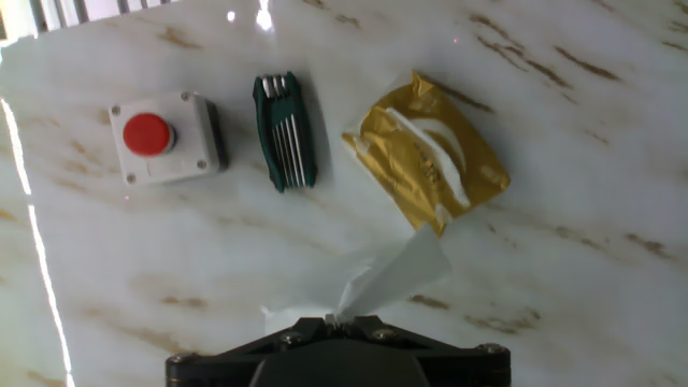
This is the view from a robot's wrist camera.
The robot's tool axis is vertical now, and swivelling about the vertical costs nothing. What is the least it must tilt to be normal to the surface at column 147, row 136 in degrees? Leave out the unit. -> 1
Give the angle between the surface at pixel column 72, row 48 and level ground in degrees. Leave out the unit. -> 0
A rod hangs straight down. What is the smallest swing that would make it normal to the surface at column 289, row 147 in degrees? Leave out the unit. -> 2
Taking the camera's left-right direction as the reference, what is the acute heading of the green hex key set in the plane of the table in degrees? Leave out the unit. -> 78
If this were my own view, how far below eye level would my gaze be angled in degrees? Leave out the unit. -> 88
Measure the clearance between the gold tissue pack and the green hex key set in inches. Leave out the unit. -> 1.2
